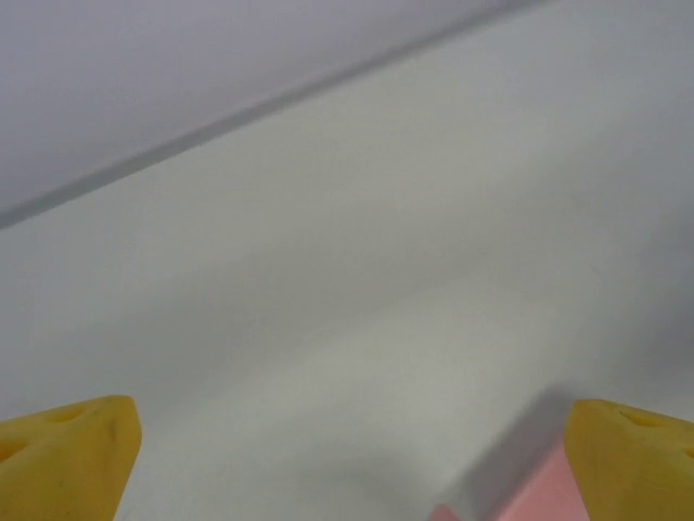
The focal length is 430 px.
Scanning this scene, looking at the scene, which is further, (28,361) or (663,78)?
(663,78)

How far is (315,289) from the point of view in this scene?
15.03 inches

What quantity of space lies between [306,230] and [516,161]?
0.223 meters

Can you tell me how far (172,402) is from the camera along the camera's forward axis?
34.5cm

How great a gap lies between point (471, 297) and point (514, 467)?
0.433 feet

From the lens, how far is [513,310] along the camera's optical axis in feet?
1.164

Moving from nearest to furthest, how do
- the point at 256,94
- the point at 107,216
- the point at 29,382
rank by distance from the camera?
the point at 29,382, the point at 107,216, the point at 256,94

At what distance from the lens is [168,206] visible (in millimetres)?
444

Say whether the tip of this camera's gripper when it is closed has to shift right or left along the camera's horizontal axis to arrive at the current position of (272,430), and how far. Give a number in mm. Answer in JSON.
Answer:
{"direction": "left", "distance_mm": 57}

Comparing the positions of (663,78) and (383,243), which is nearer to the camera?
(383,243)

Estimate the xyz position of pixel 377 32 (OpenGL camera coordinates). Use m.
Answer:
(0.043, 0.288, -0.533)

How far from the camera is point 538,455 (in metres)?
0.301

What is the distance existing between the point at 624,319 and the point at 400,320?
0.591 feet

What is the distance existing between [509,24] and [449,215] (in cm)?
30.3

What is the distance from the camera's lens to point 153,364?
1.189ft

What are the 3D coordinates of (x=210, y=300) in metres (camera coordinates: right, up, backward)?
(-0.121, -0.036, -0.387)

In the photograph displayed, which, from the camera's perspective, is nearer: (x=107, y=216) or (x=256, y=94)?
(x=107, y=216)

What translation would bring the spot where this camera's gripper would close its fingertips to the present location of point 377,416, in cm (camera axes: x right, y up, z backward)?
(2.4, -8.4, -23.2)

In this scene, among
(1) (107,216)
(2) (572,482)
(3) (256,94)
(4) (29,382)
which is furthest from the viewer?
(3) (256,94)

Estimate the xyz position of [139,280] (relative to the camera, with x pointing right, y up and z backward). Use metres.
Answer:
(-0.195, -0.019, -0.404)

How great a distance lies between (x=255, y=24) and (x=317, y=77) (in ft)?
0.317

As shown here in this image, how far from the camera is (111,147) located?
47.5 centimetres

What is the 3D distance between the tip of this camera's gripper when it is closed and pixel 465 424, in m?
0.256

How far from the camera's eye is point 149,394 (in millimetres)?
350

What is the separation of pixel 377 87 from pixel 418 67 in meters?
0.057

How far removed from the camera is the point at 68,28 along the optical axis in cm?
37.3

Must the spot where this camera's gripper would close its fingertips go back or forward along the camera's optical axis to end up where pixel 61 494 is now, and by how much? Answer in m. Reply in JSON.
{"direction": "back", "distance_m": 0.022}
